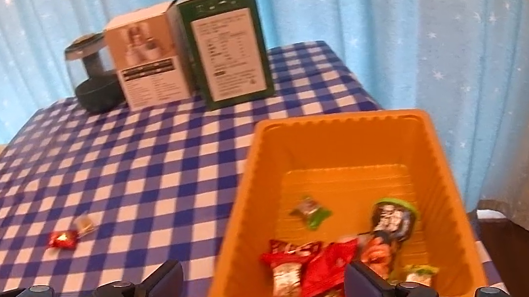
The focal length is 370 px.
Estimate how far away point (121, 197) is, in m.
0.500
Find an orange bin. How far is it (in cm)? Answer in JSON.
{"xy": [348, 161], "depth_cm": 45.5}
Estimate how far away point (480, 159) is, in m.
1.003
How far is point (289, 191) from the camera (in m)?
0.445
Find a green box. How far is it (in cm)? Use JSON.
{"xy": [216, 10], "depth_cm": 53.4}
